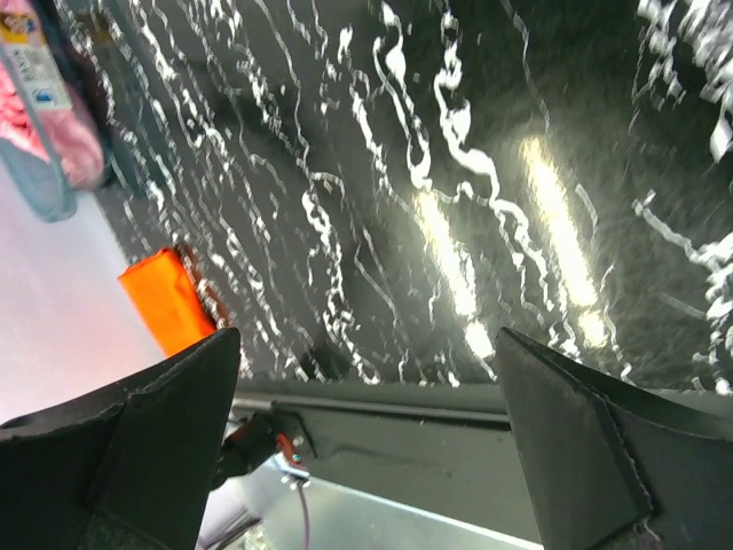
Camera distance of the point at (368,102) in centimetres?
33.0 cm

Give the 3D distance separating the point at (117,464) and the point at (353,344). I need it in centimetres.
38.5 cm

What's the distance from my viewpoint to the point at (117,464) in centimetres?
7.8 cm

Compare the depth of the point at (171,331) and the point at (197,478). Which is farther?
The point at (171,331)

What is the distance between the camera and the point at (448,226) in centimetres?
32.9 cm

